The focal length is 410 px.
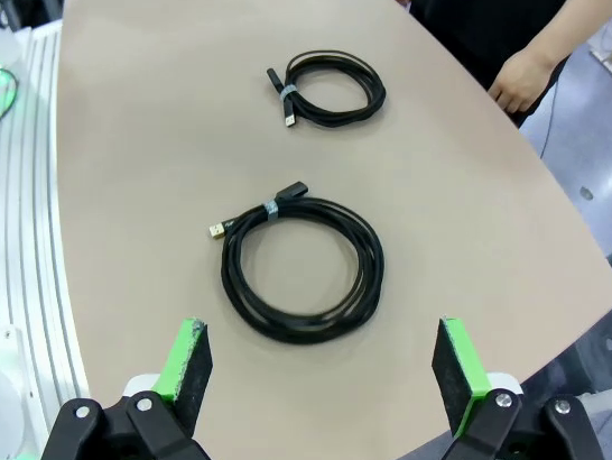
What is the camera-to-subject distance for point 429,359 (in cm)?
35.4

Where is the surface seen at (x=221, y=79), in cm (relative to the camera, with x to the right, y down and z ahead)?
(-11.4, -20.3, 51.4)

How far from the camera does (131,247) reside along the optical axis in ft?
1.27

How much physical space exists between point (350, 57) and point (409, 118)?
138 mm

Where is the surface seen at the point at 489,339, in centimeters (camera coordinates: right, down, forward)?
(18.3, 10.9, 36.7)

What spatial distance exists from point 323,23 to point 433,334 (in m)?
0.50

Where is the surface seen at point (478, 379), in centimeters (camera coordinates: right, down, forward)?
(4.7, 4.1, 9.9)

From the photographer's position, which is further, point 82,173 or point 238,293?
point 82,173

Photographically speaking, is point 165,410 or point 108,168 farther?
point 108,168

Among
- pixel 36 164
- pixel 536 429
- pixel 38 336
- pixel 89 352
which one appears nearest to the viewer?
pixel 536 429

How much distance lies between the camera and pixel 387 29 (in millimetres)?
605

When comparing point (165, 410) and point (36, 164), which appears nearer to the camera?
point (165, 410)

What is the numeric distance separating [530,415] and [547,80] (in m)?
0.72

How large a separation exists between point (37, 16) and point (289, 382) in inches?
104.98

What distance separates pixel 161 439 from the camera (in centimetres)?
7.9

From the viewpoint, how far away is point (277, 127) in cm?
47.6

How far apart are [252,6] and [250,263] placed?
47.3 cm

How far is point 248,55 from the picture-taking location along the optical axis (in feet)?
1.78

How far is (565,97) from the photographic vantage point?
2.02 metres

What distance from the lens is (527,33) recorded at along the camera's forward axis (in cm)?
61.0

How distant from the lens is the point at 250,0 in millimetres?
627

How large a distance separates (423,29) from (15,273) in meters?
0.77

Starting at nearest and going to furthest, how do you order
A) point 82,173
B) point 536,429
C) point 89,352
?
point 536,429
point 89,352
point 82,173
